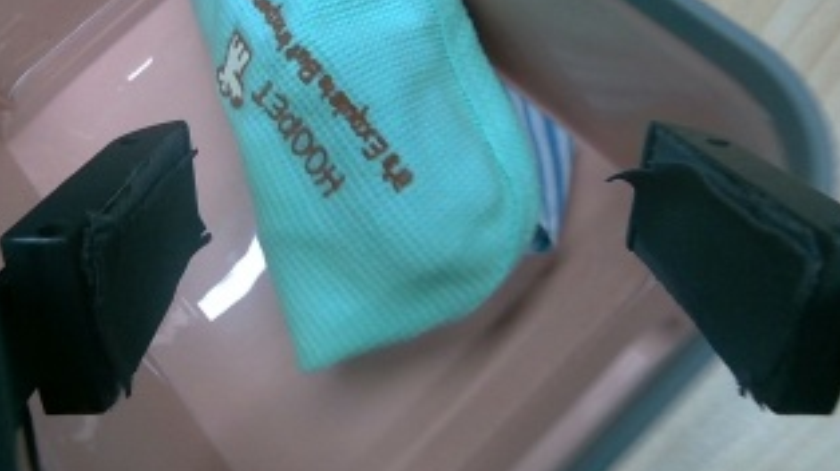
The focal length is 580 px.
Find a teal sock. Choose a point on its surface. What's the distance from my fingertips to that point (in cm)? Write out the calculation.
Where the fingertips would meet: pixel (423, 173), depth ≈ 11.2 cm
Teal sock: pixel (386, 145), depth ≈ 17.0 cm
Forward = object depth − fingertip depth = 17.0 − 11.2 = 5.8 cm
Right of the fingertips ≈ -0.6 cm
Down from the fingertips ≈ -0.7 cm
Straight-line distance = √(forward² + right² + down²) = √(5.8² + (-0.6)² + (-0.7)²) = 5.9 cm
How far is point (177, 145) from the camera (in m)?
0.096
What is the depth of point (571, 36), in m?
0.180
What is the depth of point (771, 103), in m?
0.132
